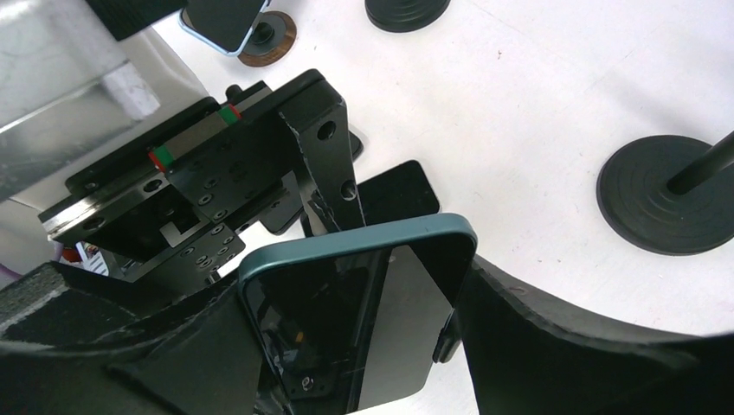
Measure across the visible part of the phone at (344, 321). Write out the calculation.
Real size ≈ 6.6 cm
Opposite edges: (258, 338), (456, 300)
Size in pixels = sqrt((456 - 258)^2 + (338 - 300)^2) = 202 px
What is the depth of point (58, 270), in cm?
10.6
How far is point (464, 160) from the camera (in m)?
0.393
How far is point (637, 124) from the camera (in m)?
0.362
